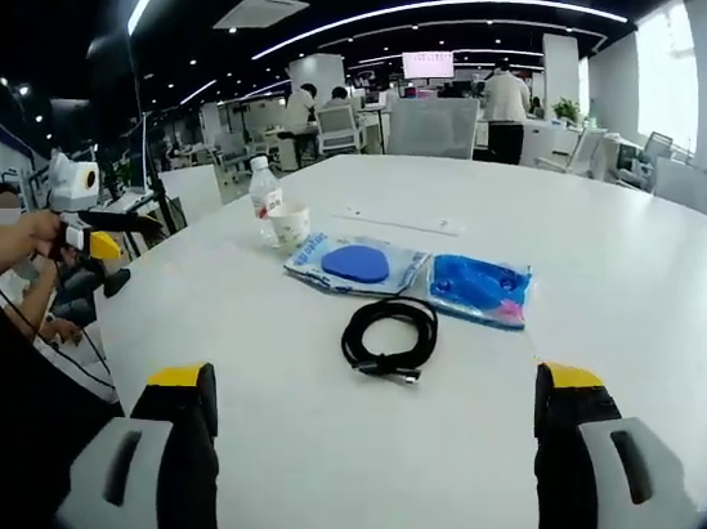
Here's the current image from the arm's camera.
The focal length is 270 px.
Could you work out the distance between the paper cup at (290, 216) and the blue tissue packet at (482, 292)? No need to be exact. Write numbers in words.
Answer:
thirty-three centimetres
Does a 3 centimetres opening suffice to grasp the paper cup across its width? Return a boolean.
Answer:
false
The blue tissue packet at (482, 292) — depth? No need to be exact. Write numbers in words.
Answer:
thirty-one centimetres
